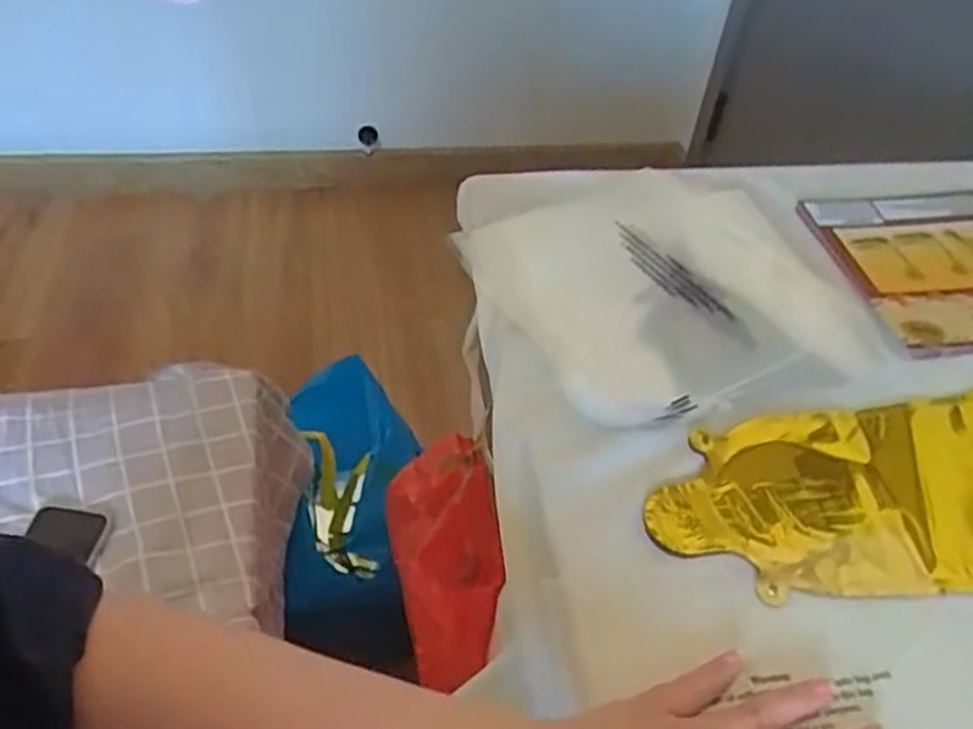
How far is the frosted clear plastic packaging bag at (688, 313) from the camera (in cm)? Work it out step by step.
Edges: (476, 297), (846, 299)
True size ≈ 25.1 cm
Apparent size = √((846 − 476)² + (299 − 297)²) = 370 px
Focal length ≈ 830 px
Depth = focal length × true size / apparent size = 830 × 25.1 / 370 = 56.3 cm
